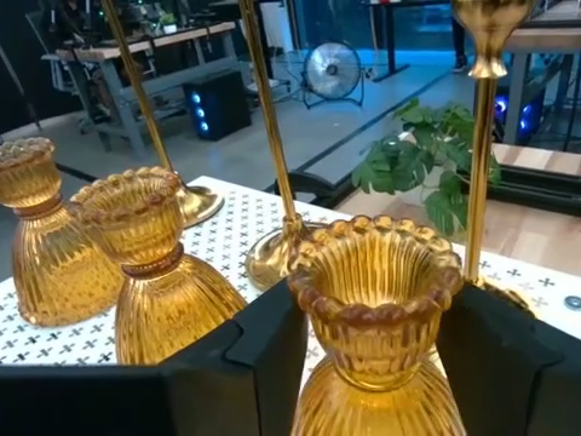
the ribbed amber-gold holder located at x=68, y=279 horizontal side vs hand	Left.
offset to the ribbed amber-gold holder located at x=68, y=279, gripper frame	0.162 m to the left, 0.051 m down and 0.099 m forward.
